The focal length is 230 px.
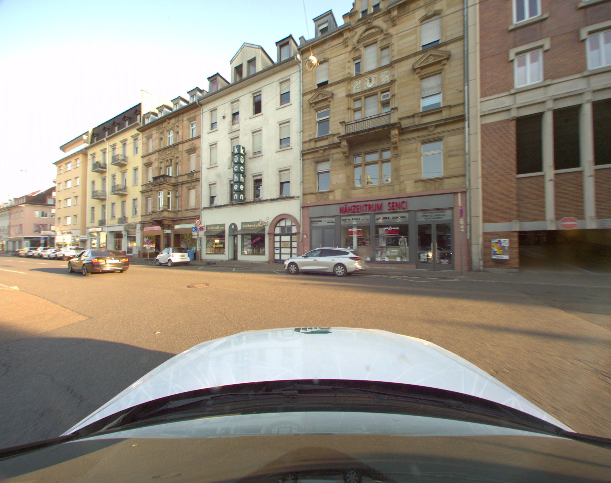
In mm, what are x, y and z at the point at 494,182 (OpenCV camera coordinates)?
(9876, -3040, 12199)

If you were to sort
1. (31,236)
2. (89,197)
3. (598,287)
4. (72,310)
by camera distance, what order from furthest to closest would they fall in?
1. (31,236)
2. (89,197)
3. (598,287)
4. (72,310)

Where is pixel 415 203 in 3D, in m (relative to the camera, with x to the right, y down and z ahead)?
(6.41, -2.20, 13.90)

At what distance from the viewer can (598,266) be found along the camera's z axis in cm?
1183

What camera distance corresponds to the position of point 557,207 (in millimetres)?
11211

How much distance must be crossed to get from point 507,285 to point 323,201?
1124 cm

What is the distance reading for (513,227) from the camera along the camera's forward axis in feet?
38.7

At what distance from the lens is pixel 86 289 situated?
27.5 ft

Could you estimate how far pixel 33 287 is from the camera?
9.11 meters

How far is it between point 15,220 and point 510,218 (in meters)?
92.5

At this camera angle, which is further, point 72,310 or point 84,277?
point 84,277

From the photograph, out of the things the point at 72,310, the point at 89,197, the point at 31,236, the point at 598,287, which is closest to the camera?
the point at 72,310

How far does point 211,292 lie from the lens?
293 inches

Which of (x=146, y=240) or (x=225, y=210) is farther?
(x=146, y=240)

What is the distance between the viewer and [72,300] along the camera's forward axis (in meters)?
6.82

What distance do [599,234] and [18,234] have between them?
3789 inches

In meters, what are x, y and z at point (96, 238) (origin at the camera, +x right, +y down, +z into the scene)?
(-32.02, -0.31, 34.37)

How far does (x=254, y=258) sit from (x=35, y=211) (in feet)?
220

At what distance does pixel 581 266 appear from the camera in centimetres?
1202

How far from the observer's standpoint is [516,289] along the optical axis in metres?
7.59

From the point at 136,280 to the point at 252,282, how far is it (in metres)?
5.53

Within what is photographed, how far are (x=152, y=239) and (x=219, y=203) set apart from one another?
1452 cm
